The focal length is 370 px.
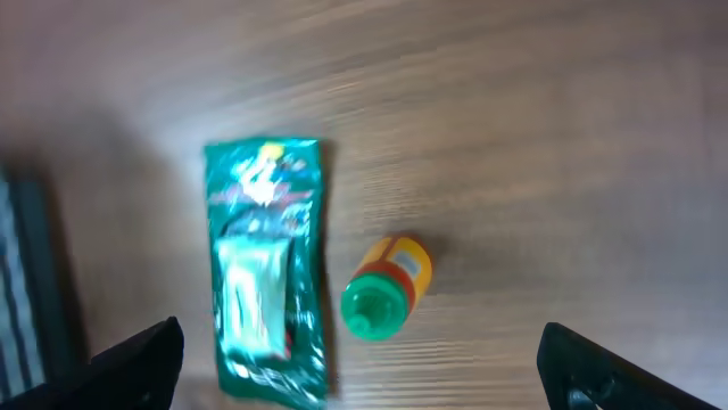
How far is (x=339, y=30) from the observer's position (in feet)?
1.235

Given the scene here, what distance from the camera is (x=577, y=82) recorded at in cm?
32.5

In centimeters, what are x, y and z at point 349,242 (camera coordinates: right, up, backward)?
(-1.1, -3.9, -38.3)

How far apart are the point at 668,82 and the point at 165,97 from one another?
1.657ft

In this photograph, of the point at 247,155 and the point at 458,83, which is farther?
the point at 247,155

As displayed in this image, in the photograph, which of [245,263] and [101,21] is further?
[101,21]

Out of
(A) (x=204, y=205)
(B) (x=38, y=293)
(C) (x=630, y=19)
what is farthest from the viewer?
(B) (x=38, y=293)

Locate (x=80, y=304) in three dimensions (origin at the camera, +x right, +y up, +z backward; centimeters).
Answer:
(-36.4, -13.1, -47.5)

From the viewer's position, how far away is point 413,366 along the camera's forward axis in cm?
37.1

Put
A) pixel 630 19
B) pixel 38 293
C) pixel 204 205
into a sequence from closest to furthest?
1. pixel 630 19
2. pixel 204 205
3. pixel 38 293

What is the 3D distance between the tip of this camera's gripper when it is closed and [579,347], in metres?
0.050

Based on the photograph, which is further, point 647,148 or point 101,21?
point 101,21

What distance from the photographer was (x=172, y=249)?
1.433 ft

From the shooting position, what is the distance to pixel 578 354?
7.8cm

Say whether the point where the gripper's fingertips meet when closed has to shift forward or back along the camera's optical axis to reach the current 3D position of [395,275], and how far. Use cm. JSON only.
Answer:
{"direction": "forward", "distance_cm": 14.1}

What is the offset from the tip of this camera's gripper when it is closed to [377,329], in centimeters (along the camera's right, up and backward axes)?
(1.0, -4.0, -12.5)

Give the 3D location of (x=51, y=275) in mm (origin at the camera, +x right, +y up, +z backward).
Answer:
(-403, -93, -477)

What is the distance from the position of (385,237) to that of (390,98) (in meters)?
0.139

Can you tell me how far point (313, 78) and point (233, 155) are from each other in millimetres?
116

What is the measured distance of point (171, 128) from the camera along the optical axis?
431 mm

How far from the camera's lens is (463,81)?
0.349 m

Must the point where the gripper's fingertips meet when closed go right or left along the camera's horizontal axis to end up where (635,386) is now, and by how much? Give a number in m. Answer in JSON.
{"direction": "right", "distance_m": 0.048}

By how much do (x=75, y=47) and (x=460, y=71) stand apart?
473mm

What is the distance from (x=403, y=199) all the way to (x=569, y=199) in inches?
5.91

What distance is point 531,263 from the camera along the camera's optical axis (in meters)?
0.340

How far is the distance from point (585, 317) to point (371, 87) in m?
0.295

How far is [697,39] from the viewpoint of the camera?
30.2 centimetres
